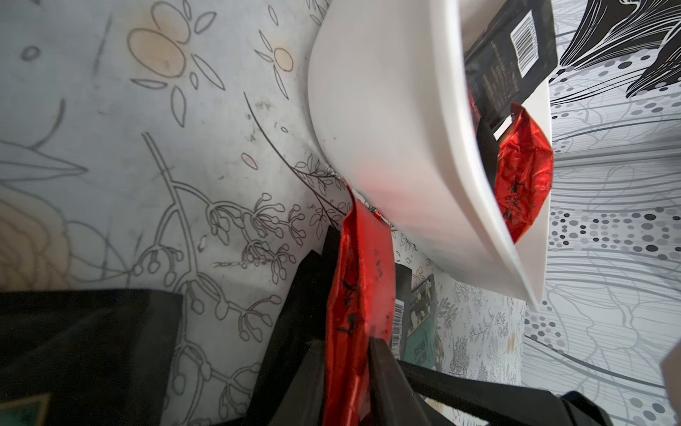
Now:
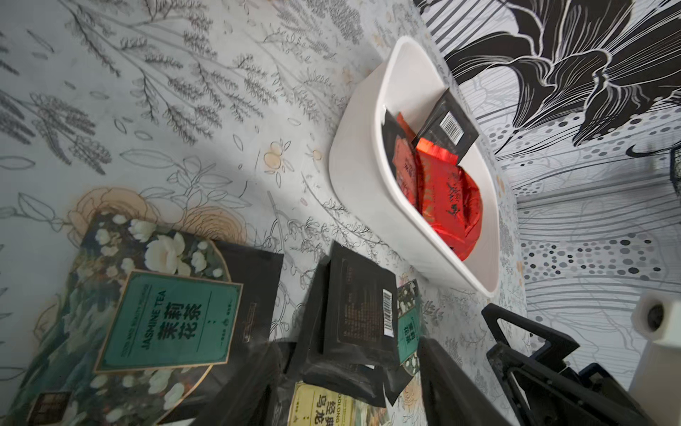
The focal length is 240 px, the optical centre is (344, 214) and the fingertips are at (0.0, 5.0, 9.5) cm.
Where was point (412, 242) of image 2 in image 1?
[454, 243]
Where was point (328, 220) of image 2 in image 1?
[303, 198]
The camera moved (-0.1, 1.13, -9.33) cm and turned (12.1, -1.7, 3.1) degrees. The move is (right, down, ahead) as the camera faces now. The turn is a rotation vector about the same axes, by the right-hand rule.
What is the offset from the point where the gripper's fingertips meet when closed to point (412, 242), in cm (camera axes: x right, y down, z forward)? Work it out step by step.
Same point in image 1: (454, 243)
Lens distortion: small
Corrected for the turn = (454, 243) rotated by (-12.1, 1.7, -3.1) degrees = (471, 291)
Disparity in x = 471 - 412 = 59 px
Pixels from centre = 471 - 344 = 127 px
Depth = (focal length · move right - pixels from centre · move ahead) / disparity = (240 · (-0.1) - 127 · (-9.33)) / 59 = (-24 - (-1184.91)) / 59 = 1160.91 / 59 = 19.7 cm
Right of the camera = (x - centre x) · depth / focal length = (412 - 344) · 19.7 / 240 = 5.6 cm
Down from the camera = (y - centre y) · depth / focal length = (242 - 214) · 19.7 / 240 = 2.3 cm
Offset = (right, down, depth) - fingertips = (5.6, 2.3, 19.7) - (0.0, 5.0, 9.5) = (5.6, -2.7, 10.2) cm
Between the fingers? no
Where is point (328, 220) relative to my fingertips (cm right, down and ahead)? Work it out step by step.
Same point in image 1: (303, 198)
Lens distortion: small
Corrected for the turn = (303, 198) rotated by (-12.1, 1.7, -3.1) degrees = (311, 251)
Disparity in y = 251 - 220 = 31 px
Pixels from centre = 251 - 214 = 37 px
Depth = (focal length · move down - pixels from centre · move ahead) / disparity = (240 · 1.13 - 37 · (-9.33)) / 31 = (271.2 - (-345.21)) / 31 = 616.41 / 31 = 19.9 cm
Right of the camera = (x - centre x) · depth / focal length = (328 - 344) · 19.9 / 240 = -1.3 cm
Down from the camera = (y - centre y) · depth / focal length = (220 - 214) · 19.9 / 240 = 0.5 cm
Offset = (right, down, depth) - fingertips = (-1.3, 0.5, 19.9) - (0.0, 5.0, 9.5) = (-1.3, -4.5, 10.4) cm
Between the fingers? no
